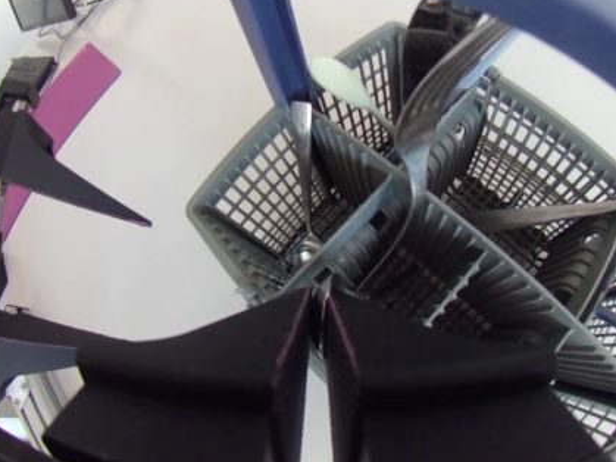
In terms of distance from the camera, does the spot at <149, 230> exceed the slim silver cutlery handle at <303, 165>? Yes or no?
yes
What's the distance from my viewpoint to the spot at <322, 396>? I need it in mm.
215
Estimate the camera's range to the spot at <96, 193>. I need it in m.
0.122
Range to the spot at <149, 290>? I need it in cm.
27.7
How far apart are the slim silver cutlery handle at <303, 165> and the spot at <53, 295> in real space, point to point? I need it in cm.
35.8
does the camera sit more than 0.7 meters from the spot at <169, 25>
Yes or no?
no
